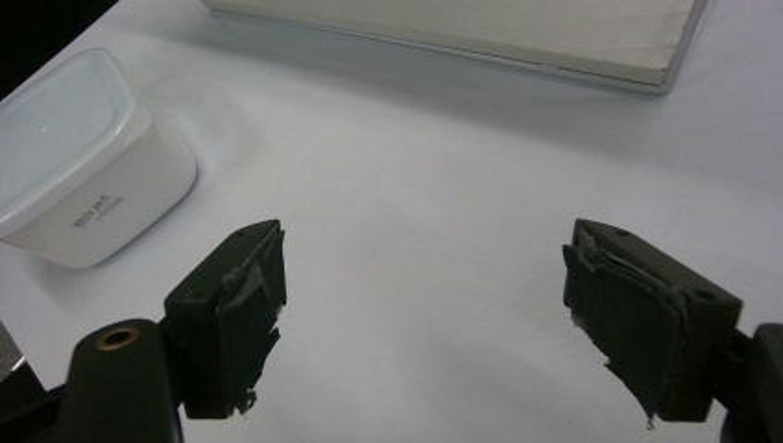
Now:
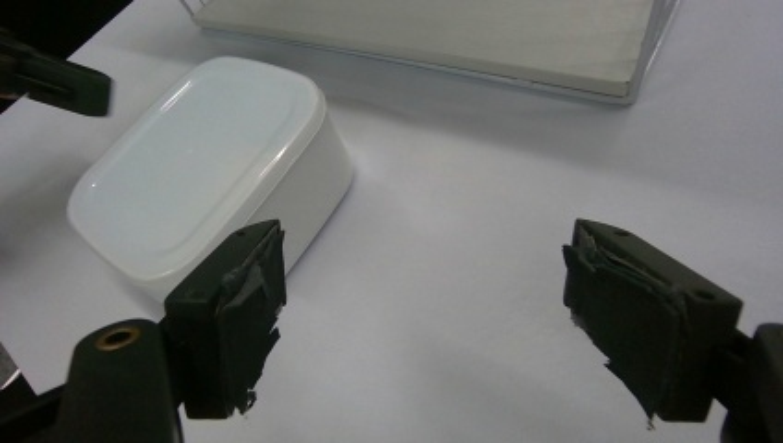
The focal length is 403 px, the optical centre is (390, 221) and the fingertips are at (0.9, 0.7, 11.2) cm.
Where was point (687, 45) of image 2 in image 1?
[730, 29]
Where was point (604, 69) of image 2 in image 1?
[639, 54]
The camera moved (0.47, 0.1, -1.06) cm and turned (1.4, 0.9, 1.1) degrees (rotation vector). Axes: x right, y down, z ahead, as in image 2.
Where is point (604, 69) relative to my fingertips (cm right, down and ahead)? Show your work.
Match in image 1: (639, 54)
Lens distortion: small
With the camera's turn undone = (639, 54) rotated by (-1.4, -0.9, -1.1) degrees = (625, 62)
Shift in x = 625 - 604 = 21 px
Pixels from centre = 625 - 390 = 235 px
Depth = (focal length * move right - pixels from centre * move ahead) / shift = (403 * 0.47 - 235 * (-1.06)) / 21 = (189.41 - (-249.1)) / 21 = 438.51 / 21 = 20.9 cm
Right of the camera: about 11.2 cm
Down from the camera: about -8.0 cm
Offset = (right, down, depth) - fingertips = (11.2, -8.0, 20.9) - (0.9, 0.7, 11.2) = (10.3, -8.7, 9.7) cm
Would the fingertips close on that exact spot? no
